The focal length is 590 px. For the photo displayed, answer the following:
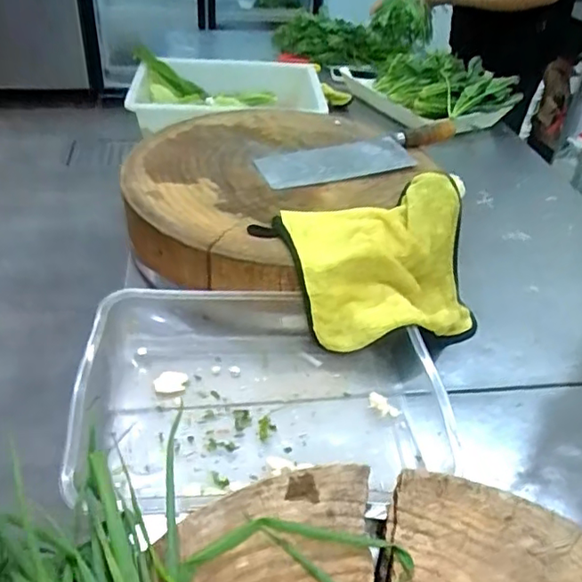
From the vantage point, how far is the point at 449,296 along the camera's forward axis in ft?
2.440

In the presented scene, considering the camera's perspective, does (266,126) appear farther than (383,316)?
Yes

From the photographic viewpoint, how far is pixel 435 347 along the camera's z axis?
2.300ft

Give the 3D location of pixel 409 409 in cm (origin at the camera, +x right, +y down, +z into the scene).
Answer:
(12.6, 12.6, 62.8)

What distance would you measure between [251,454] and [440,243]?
344mm

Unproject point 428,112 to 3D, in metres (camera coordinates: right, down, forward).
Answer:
(0.255, -0.330, 1.092)

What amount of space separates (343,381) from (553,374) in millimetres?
248

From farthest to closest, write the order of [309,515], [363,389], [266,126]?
1. [266,126]
2. [363,389]
3. [309,515]

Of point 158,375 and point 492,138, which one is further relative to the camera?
point 492,138

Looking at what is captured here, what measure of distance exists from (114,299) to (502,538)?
432 mm

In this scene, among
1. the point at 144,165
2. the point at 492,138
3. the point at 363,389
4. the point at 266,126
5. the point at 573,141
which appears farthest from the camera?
the point at 573,141

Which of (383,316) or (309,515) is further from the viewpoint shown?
(383,316)

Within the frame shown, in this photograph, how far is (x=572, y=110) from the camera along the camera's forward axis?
223.6 cm

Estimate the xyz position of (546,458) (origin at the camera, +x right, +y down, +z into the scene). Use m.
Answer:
(0.257, 0.169, 0.593)

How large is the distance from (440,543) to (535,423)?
0.273 metres

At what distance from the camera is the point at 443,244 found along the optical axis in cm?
72.5

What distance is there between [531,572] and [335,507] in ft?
0.446

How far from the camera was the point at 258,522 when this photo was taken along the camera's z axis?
39.8cm

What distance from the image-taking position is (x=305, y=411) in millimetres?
613

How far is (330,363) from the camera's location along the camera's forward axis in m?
0.672

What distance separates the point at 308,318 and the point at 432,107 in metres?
0.603

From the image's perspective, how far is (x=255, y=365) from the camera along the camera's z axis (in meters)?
0.662

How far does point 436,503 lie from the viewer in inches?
16.85
